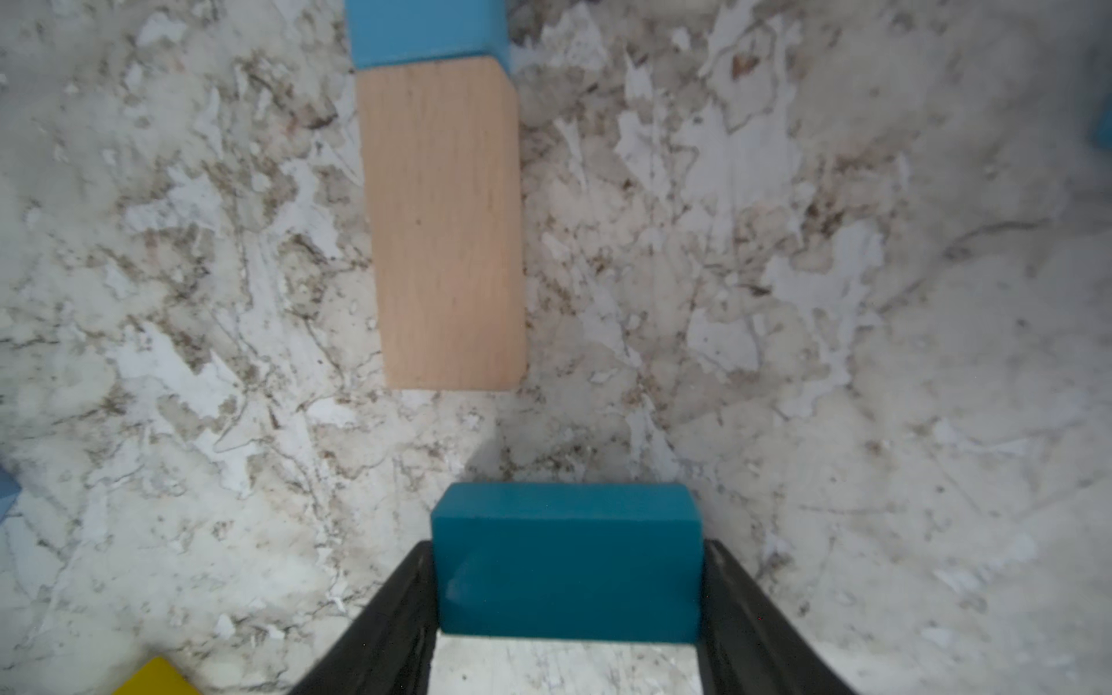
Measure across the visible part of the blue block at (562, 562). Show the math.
Real span ≈ 5.7 cm
Edge pixels: (434, 561), (702, 564)
Span in the image = √((702 - 434)² + (564 - 561)²) = 268 px
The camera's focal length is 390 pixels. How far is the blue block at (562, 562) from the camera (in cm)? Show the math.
Depth = focal length × real span / span in the image = 390 × 5.7 / 268 = 8.3 cm
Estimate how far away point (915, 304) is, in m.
0.082
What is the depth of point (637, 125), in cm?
8.2
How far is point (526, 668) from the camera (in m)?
0.113
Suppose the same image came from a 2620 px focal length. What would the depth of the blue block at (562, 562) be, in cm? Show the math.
Depth = focal length × real span / span in the image = 2620 × 5.7 / 268 = 55.7 cm
